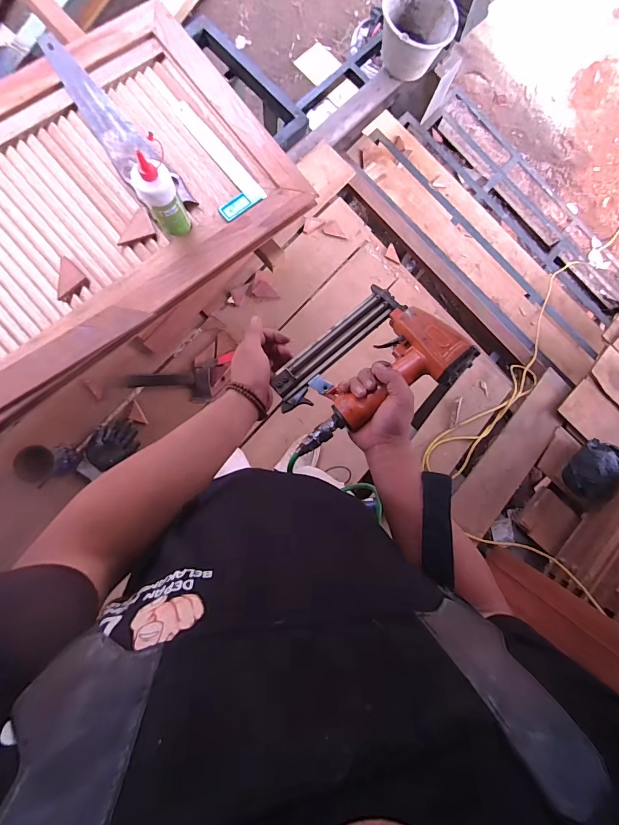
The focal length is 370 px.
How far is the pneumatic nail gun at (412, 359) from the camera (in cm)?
48.9
